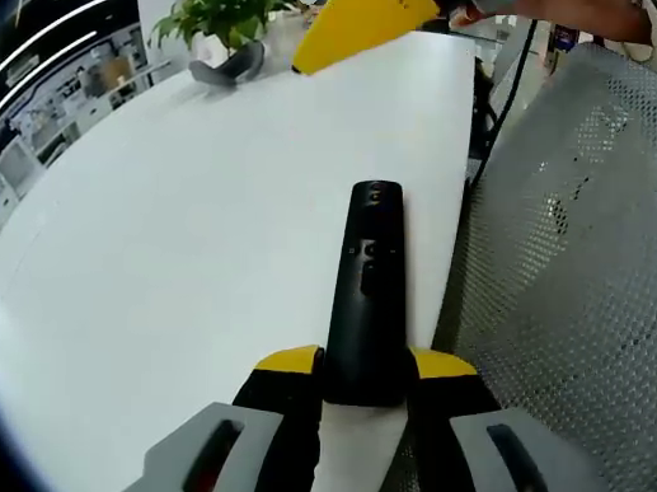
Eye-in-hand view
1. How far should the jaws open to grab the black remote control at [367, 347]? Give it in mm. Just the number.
34
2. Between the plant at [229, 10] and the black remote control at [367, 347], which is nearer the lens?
black remote control
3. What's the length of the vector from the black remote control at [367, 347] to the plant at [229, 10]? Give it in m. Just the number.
0.648
